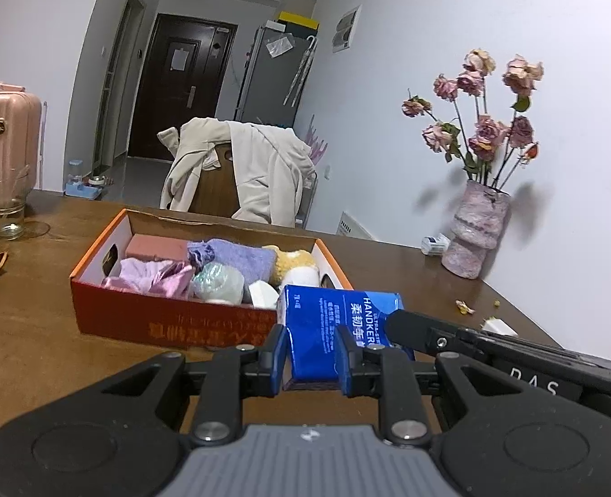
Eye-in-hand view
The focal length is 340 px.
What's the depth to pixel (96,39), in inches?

82.7

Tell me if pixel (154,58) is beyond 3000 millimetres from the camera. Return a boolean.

true

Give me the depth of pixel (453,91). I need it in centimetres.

72.9

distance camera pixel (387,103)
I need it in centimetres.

145.5

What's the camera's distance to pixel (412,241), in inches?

46.5

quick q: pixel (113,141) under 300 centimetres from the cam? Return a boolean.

false

